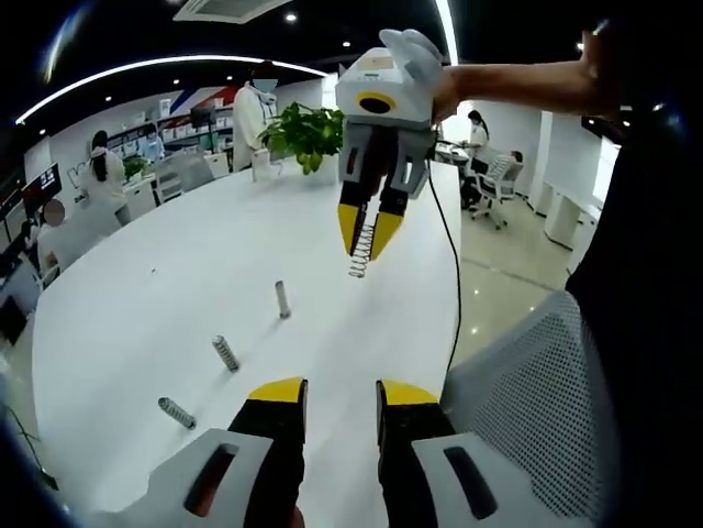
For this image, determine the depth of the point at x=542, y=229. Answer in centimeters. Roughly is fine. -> 283 cm
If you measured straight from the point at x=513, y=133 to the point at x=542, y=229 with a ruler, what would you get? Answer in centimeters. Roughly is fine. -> 229 cm
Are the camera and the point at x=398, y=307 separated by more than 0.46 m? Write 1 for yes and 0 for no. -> 0
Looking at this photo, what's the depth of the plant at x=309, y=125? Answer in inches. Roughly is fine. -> 25 in
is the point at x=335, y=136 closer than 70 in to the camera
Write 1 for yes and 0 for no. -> 1
